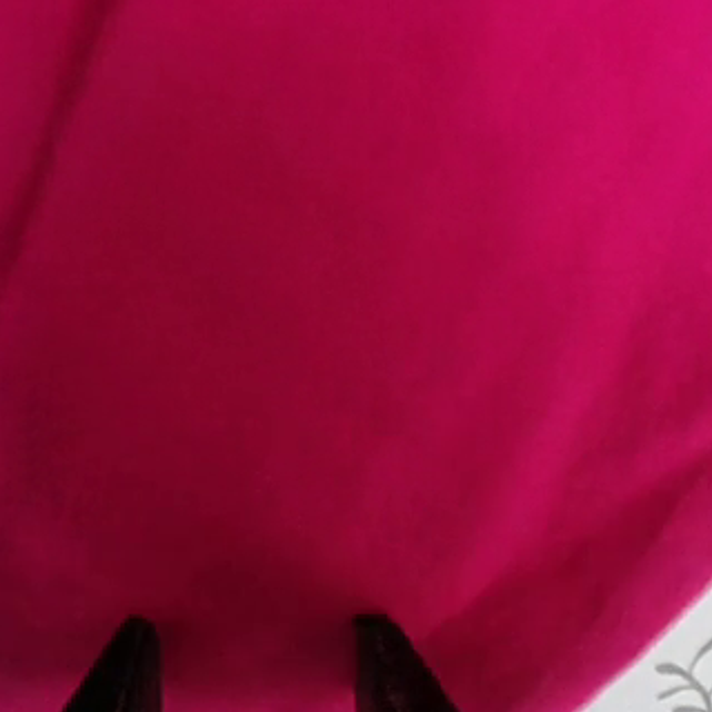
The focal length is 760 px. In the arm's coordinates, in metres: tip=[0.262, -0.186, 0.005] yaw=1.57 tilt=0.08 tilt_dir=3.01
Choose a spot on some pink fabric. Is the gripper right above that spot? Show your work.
Pink fabric: pixel (254, 196)
Spot straight below the gripper: (258, 647)
Gap right in the picture ~ 0.000 m
Gap up in the picture ~ 0.061 m
Picture right, in the arm's axes = (cos(yaw), sin(yaw)) = (cos(1.57), sin(1.57)) = (0.001, 1.000)
Picture up, in the arm's axes = (-sin(yaw), cos(yaw)) = (-1.000, 0.001)
Move = gap right * picture right + gap up * picture up = 0.000 * (0.001, 1.000) + 0.061 * (-1.000, 0.001) = (-0.061, 0.000) m
Goal = tip + move = (0.262, -0.186) + (-0.061, 0.000) = (0.201, -0.186) m
Distance to move = sqrt((-0.061)**2 + 0.000**2) = 0.061 m
Lined up (within 0.02 m)? 0.061 >= 0.02, so no
